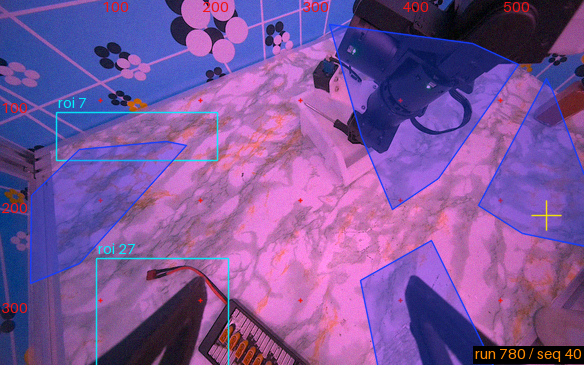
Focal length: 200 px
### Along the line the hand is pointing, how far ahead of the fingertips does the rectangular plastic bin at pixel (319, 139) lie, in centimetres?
31.2 centimeters

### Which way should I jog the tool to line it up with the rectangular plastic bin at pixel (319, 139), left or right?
right

